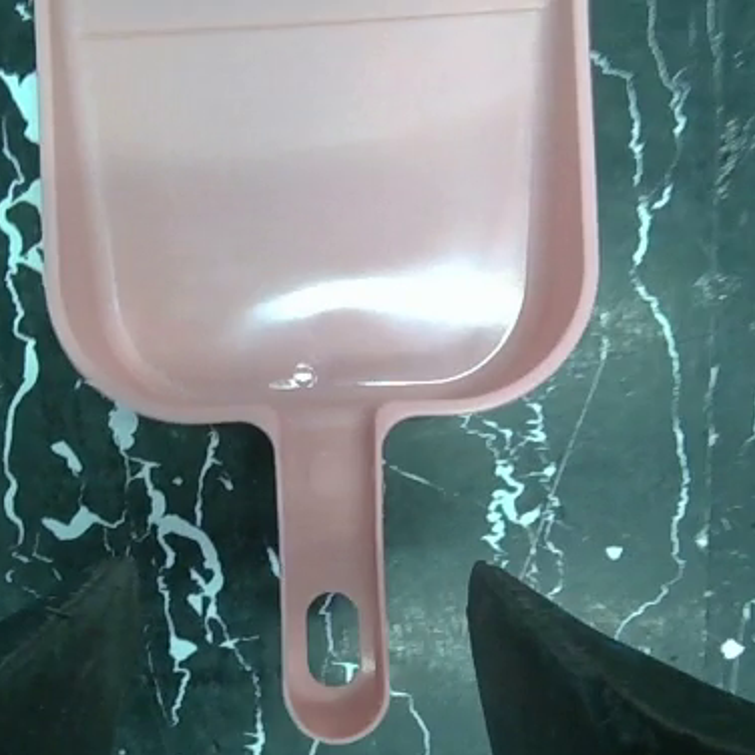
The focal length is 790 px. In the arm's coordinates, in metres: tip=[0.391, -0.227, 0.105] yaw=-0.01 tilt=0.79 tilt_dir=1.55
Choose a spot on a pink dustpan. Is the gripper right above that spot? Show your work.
Pink dustpan: at (322, 233)
Going straight down, the gripper lands at: (298, 540)
Offset right in the picture ≈ 0.006 m
Offset up in the picture ≈ 0.083 m
Picture right, in the arm's axes = (cos(yaw), sin(yaw)) = (cos(-0.01), sin(-0.01)) = (1.000, -0.010)
Picture up, in the arm's axes = (-sin(yaw), cos(yaw)) = (0.010, 1.000)
Move = offset right × picture right + offset up × picture up = 0.006 × (1.000, -0.010) + 0.083 × (0.010, 1.000) = (0.007, 0.083) m
New position = tip + move = (0.391, -0.227) + (0.007, 0.083) = (0.398, -0.144) m
Distance to move = √(0.007² + 0.083²) = 0.083 m
Lined up (within 0.02 m)? 0.083 ≥ 0.02, so no
